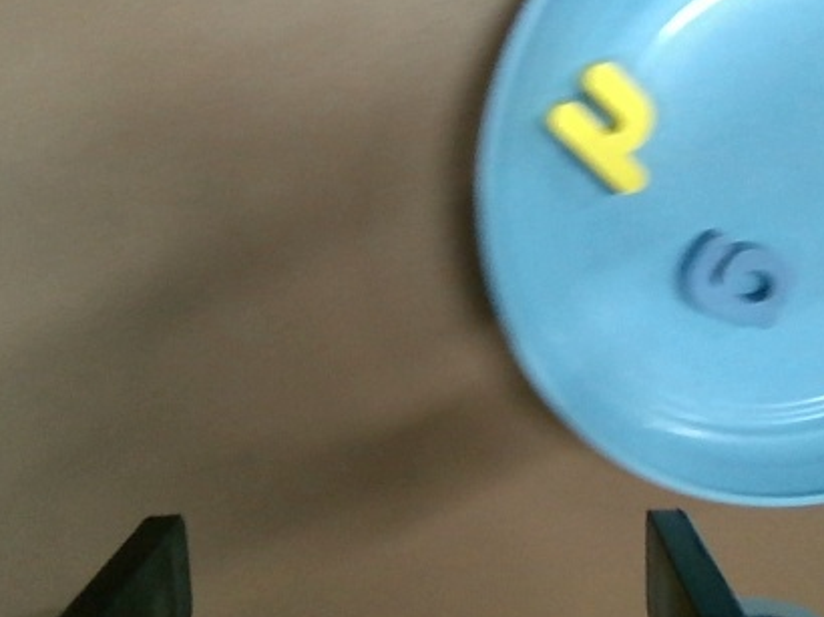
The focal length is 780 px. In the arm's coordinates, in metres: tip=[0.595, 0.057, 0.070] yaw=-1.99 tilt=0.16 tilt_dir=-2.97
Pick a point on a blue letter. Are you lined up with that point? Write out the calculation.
Blue letter: pixel (738, 278)
Going straight down, the gripper lands at: (410, 377)
Offset right in the picture ≈ 0.097 m
Offset up in the picture ≈ 0.030 m
Picture right, in the arm's axes = (cos(yaw), sin(yaw)) = (cos(-1.99), sin(-1.99)) = (-0.407, -0.913)
Picture up, in the arm's axes = (-sin(yaw), cos(yaw)) = (0.913, -0.407)
Move = offset right × picture right + offset up × picture up = 0.097 × (-0.407, -0.913) + 0.030 × (0.913, -0.407) = (-0.012, -0.101) m
Target = tip + move = (0.595, 0.057) + (-0.012, -0.101) = (0.583, -0.044) m
Length of the move = √((-0.012)² + (-0.101)²) = 0.102 m
Lined up (within 0.02 m)? 0.102 ≥ 0.02, so no
